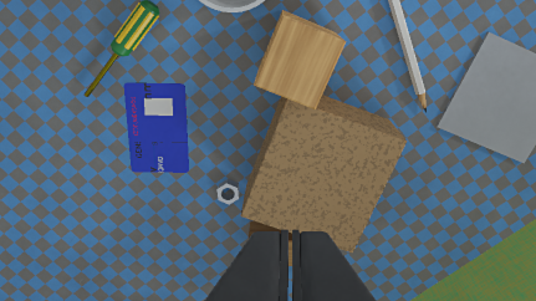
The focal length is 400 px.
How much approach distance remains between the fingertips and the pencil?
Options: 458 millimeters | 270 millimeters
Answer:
270 millimeters
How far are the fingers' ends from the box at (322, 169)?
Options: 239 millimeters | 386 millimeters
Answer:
239 millimeters
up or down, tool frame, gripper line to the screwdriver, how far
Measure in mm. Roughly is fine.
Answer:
8 millimeters up.
